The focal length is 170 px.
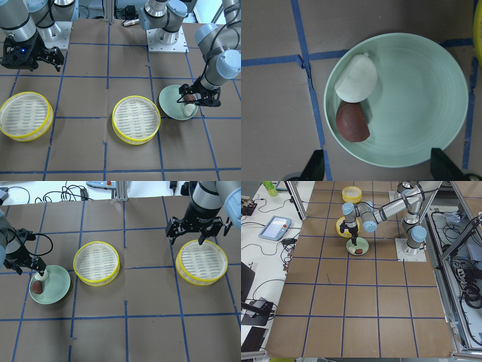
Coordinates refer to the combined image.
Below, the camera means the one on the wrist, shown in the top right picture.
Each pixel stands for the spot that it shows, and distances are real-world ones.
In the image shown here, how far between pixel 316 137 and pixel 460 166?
9.95 inches

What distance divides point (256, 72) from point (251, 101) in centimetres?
5.1

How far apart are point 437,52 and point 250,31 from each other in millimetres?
261

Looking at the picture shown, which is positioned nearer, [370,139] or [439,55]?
[439,55]

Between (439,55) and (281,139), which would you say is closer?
(439,55)

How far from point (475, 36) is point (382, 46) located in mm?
123

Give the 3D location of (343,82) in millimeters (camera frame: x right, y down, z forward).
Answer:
(-24, -11, 219)

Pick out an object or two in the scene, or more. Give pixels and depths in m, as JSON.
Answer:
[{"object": "white bun", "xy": [356, 81], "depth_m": 0.220}, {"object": "brown bun", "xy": [352, 122], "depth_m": 0.237}]

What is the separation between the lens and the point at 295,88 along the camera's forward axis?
10.74 inches

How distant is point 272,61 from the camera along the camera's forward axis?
26.1cm

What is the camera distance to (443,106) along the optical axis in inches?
10.16

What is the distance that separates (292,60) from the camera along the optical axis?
25.9cm

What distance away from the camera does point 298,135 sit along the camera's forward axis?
0.299 m

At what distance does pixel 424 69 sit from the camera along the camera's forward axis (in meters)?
0.247

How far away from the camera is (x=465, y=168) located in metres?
0.301

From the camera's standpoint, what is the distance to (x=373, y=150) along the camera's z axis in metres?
0.280

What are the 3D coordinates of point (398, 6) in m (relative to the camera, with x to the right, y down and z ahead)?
(0.047, -0.112, 0.230)

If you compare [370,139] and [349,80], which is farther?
[370,139]
